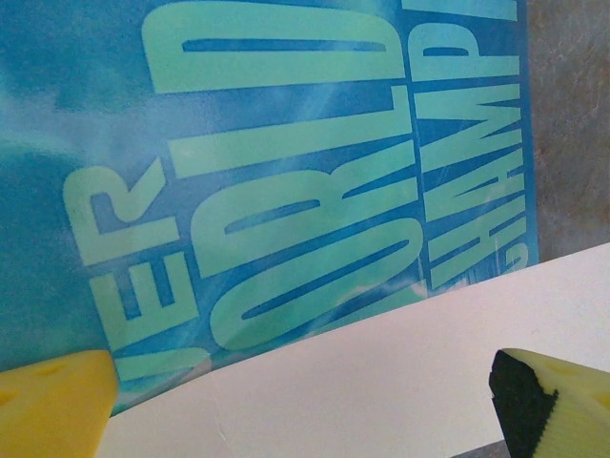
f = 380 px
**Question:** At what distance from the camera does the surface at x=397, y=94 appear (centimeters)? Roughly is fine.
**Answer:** 16 centimeters

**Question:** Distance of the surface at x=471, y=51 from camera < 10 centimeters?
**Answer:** no

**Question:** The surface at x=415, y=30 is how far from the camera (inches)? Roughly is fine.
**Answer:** 6 inches

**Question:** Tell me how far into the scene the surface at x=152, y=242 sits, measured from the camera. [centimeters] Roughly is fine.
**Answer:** 10 centimeters

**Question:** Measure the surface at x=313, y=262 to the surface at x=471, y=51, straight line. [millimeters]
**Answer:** 142 millimeters

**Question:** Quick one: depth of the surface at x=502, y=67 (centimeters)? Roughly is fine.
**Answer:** 21 centimeters

